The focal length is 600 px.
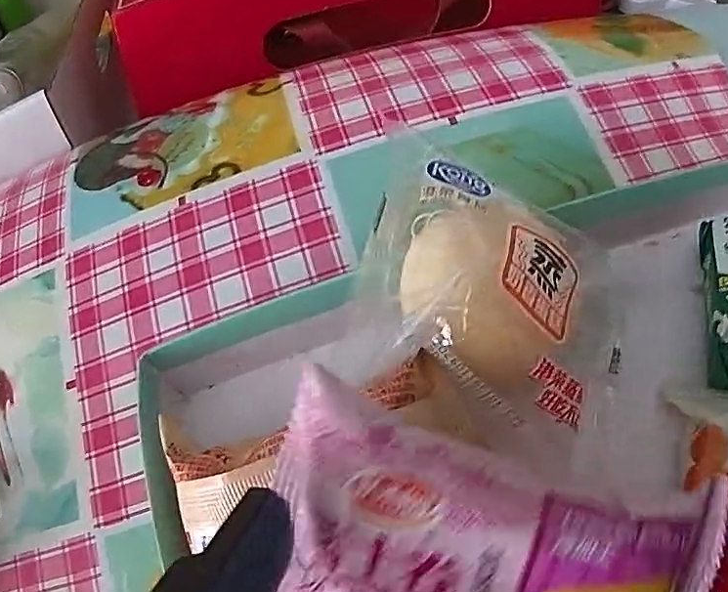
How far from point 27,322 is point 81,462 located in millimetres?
76

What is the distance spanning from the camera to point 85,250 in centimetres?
26.2

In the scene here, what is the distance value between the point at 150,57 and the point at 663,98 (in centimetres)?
30.6

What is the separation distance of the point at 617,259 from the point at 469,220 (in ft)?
0.298

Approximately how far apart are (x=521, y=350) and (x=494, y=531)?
60 mm

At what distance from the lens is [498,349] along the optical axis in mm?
160

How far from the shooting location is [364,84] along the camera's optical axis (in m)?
0.288

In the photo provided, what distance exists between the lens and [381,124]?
0.888 ft

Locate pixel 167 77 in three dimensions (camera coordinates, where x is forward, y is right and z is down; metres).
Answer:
(0.361, -0.134, -0.140)

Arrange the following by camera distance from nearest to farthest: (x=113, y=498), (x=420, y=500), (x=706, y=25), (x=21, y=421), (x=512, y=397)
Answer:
(x=420, y=500) → (x=512, y=397) → (x=113, y=498) → (x=21, y=421) → (x=706, y=25)

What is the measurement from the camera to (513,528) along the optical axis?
11.1 centimetres

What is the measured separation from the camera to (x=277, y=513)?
101 millimetres

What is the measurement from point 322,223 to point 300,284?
0.094 feet

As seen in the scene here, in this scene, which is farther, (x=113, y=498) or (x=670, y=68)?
(x=670, y=68)

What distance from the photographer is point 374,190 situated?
254 mm

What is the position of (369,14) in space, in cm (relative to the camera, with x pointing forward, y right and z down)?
(37.4, -0.4, -18.8)

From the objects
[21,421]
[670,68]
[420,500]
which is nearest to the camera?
[420,500]

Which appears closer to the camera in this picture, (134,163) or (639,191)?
(639,191)

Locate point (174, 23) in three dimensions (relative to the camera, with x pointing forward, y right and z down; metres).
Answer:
(0.345, -0.129, -0.171)

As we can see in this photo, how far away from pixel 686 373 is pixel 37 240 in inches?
11.65

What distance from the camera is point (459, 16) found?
38.5cm

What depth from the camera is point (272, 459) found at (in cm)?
15.1

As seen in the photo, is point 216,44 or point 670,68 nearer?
point 670,68
